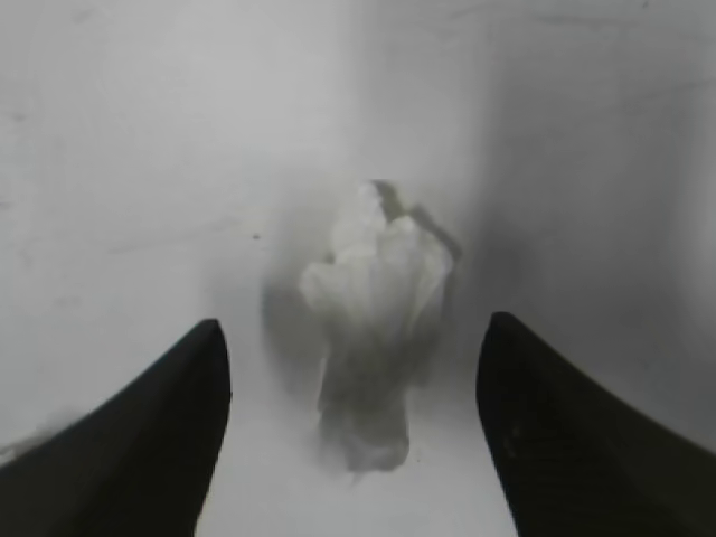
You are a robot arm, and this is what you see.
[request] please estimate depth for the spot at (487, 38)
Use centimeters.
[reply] The estimated depth of the spot at (487, 38) from the camera is 12.5 cm.
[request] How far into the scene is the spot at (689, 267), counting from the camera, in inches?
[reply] The range from the camera to the spot at (689, 267) is 5.4 in.
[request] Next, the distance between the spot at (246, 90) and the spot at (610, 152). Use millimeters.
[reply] As the crow flies, the spot at (246, 90) to the spot at (610, 152) is 88 mm.
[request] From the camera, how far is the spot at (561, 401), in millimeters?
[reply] The estimated depth of the spot at (561, 401) from the camera is 85 mm.
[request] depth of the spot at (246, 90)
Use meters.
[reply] The distance from the camera to the spot at (246, 90) is 0.132 m.
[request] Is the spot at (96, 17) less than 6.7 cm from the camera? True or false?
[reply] False.
